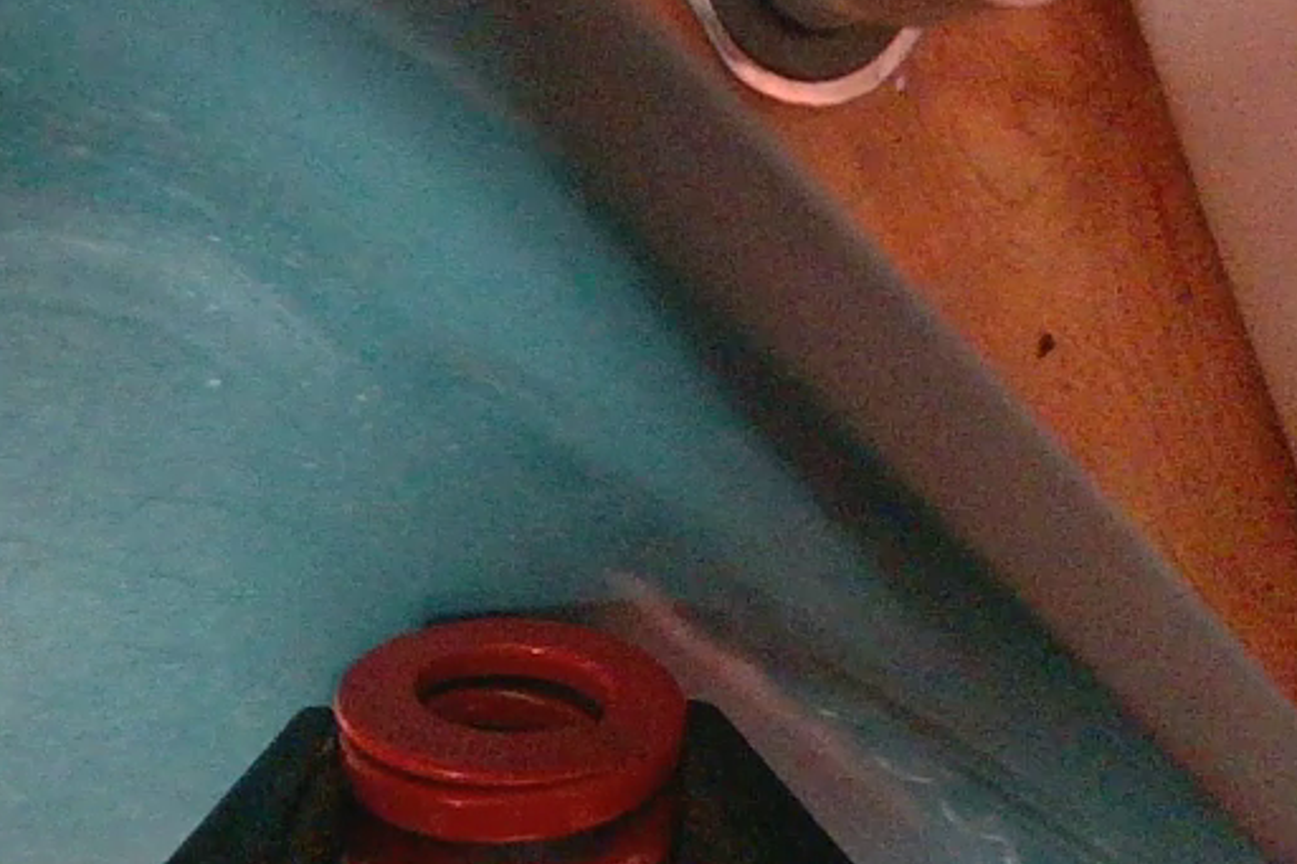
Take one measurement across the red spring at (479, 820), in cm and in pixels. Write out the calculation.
Real size ~ 2.6 cm
Edge pixels: (358, 820), (675, 820)
Size in the image = 675 - 358 = 317 px
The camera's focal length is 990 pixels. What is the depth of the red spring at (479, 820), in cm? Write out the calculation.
Depth = focal length * real size / size in the image = 990 * 2.6 / 317 = 8.1 cm
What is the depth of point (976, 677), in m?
0.118
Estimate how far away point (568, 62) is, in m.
0.090
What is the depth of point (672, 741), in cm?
8.0
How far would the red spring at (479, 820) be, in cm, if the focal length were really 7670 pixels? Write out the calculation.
Depth = focal length * real size / size in the image = 7670 * 2.6 / 317 = 62.9 cm
